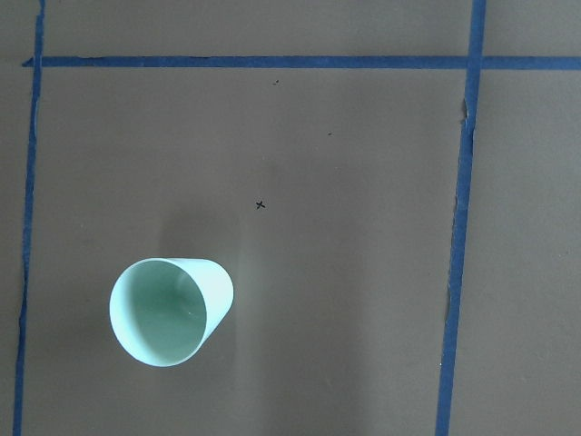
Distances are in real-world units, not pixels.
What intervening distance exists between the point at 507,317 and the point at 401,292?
8.1 centimetres

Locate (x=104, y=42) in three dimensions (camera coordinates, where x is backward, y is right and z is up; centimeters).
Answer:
(-39.2, -17.5, 16.3)

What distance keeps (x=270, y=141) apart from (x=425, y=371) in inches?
9.01

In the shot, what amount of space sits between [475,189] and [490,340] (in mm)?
119

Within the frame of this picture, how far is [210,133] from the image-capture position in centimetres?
37.2

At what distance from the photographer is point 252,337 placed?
14.44 inches

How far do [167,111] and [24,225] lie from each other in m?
0.19

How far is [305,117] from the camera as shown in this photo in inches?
13.98

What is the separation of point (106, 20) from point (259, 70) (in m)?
0.16

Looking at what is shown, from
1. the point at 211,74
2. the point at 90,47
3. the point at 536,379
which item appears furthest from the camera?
the point at 90,47

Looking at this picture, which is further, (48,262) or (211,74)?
(48,262)

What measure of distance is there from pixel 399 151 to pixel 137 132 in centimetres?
23.5

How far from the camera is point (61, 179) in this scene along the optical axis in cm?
40.3

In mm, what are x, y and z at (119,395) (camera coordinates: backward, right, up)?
(-393, -162, -168)

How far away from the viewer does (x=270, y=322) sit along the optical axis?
1.192 feet

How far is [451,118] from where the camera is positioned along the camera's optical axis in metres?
0.33

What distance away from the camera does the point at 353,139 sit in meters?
0.35

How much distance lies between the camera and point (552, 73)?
0.32 m

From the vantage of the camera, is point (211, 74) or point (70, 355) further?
point (70, 355)

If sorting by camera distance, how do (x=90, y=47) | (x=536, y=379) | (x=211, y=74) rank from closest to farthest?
(x=536, y=379), (x=211, y=74), (x=90, y=47)

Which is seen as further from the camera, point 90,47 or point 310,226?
point 90,47

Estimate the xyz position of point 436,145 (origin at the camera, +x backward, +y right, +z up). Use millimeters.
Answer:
(-334, 115, 56)

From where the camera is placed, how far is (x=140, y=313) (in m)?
0.33
